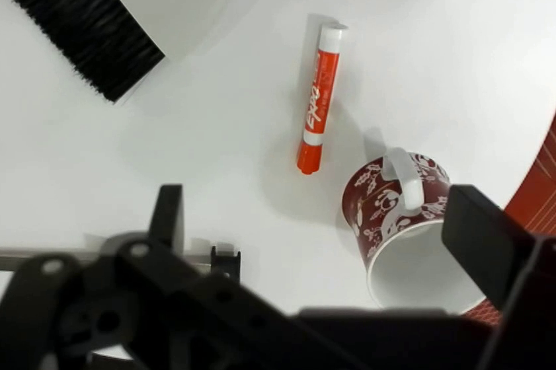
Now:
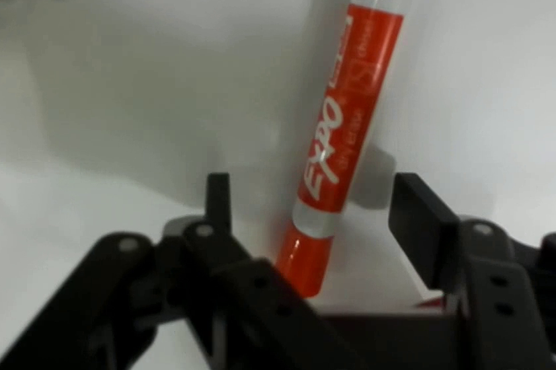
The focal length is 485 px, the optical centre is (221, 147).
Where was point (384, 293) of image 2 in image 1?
[350, 170]
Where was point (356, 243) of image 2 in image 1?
[334, 147]
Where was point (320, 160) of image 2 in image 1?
[312, 112]
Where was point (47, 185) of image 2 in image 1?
[195, 133]
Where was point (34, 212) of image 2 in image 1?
[189, 145]
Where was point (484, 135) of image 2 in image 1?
[385, 94]
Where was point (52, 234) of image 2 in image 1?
[197, 155]
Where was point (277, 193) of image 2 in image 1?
[296, 128]
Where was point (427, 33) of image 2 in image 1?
[353, 55]
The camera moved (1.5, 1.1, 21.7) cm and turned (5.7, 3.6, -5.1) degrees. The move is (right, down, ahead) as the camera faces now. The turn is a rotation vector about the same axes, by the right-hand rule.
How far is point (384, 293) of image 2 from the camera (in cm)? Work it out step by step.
In image 1: (350, 170)
Lens distortion: small
Without the rotation = (350, 170) rotated by (-5.7, -3.6, 5.1) degrees = (314, 228)
Disparity in x = 314 - 384 = -70 px
Pixels from centre = 314 - 221 = 93 px
Depth = (focal length * move right - pixels from centre * move ahead) / disparity = (485 * 1.5 - 93 * 21.7) / (-70) = (727.5 - 2018.1) / (-70) = -1290.6 / (-70) = 18.4 cm
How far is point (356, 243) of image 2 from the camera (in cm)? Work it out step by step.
In image 1: (334, 147)
Lens distortion: small
Without the rotation = (334, 147) rotated by (-5.7, -3.6, 5.1) degrees = (300, 204)
Disparity in x = 300 - 356 = -56 px
Pixels from centre = 300 - 221 = 79 px
Depth = (focal length * move right - pixels from centre * move ahead) / disparity = (485 * 1.5 - 79 * 21.7) / (-56) = (727.5 - 1714.3) / (-56) = -986.8 / (-56) = 17.6 cm
